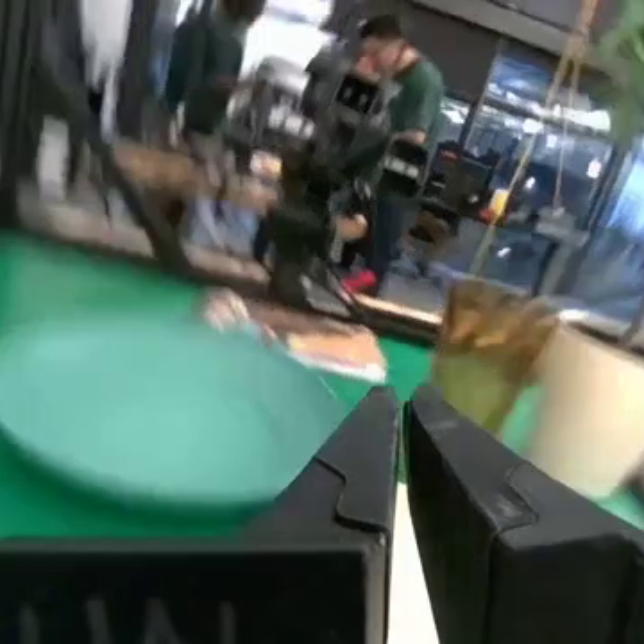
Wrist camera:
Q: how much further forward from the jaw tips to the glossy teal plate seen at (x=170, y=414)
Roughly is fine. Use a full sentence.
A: For the fingertips to be even with the glossy teal plate seen at (x=170, y=414), the arm must advance 32 centimetres.
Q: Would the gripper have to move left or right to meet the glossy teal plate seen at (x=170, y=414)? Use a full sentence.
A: Compared with the jaws, the glossy teal plate seen at (x=170, y=414) is off to the left.
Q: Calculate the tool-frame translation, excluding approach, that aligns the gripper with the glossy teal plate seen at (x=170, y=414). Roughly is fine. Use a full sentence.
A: To center the glossy teal plate seen at (x=170, y=414) on the tool axis, the gripper moves 17 centimetres left and 18 centimetres down.
